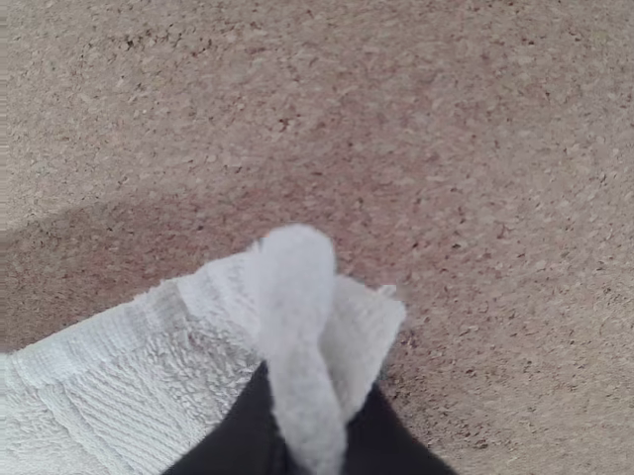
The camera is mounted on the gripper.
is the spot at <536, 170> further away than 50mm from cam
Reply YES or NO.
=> YES
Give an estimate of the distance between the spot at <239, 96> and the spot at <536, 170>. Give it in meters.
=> It's about 0.056m.
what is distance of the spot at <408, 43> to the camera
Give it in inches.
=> Depth: 3.5in.
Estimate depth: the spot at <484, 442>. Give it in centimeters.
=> Looks like 10.5cm.
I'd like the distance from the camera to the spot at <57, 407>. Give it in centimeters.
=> It's about 11.2cm away.
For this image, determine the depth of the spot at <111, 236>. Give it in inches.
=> 4.1in.
